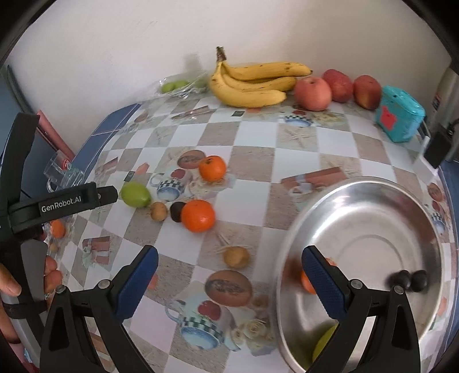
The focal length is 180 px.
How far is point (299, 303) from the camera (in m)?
0.141
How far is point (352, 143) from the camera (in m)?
0.222
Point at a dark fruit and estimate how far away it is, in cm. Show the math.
Pixel: (175, 207)
Opposite edges: (174, 221), (178, 201)
Apparent size = √((178 − 174)² + (221 − 201)²) = 20 px
Actual size ≈ 2.6 cm
Depth = focal length × actual size ÷ apparent size = 180 × 2.6 ÷ 20 = 23.4 cm
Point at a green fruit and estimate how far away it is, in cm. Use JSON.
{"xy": [134, 194], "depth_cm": 23.3}
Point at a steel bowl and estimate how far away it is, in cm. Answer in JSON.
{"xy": [369, 224], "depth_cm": 15.9}
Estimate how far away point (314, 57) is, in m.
0.277
